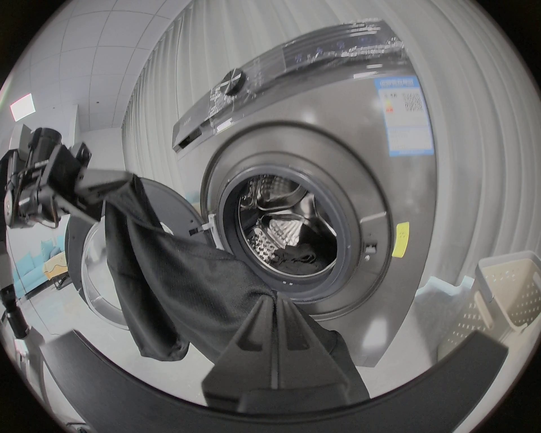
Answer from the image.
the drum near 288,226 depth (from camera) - 63 cm
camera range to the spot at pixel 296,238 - 62 cm
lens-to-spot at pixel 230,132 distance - 27 cm
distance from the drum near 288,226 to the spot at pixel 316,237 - 13 cm
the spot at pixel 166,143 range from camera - 113 cm
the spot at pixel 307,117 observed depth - 19 cm
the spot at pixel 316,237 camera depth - 56 cm
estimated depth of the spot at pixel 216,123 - 28 cm
